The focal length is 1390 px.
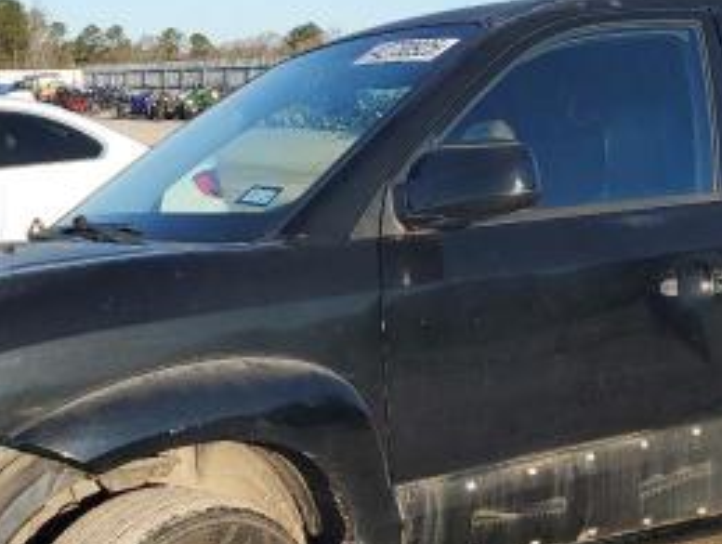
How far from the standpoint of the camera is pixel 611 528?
369cm

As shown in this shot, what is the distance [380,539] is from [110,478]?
66 cm

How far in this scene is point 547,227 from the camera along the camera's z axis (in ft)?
11.9

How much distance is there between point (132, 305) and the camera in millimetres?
3083

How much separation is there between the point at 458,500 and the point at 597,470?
432 millimetres

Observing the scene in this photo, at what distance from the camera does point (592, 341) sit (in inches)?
142

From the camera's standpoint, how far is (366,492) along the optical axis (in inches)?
129

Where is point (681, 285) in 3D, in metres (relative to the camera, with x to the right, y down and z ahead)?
(0.87, 0.04, 3.76)

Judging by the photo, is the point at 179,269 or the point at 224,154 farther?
the point at 224,154

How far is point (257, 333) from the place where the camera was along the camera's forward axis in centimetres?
319

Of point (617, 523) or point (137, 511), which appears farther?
point (617, 523)

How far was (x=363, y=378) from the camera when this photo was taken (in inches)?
130

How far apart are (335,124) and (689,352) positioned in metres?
1.14

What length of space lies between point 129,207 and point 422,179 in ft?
3.39

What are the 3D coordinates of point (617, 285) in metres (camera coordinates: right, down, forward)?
(0.67, 0.04, 3.65)

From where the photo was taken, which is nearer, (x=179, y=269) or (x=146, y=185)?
(x=179, y=269)

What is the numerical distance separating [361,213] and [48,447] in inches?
38.4

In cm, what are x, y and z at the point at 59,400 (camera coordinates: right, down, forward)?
(-63, 27, 293)

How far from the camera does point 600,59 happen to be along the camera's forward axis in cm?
390

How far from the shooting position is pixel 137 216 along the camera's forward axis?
154 inches

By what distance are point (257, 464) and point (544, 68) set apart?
4.35 feet
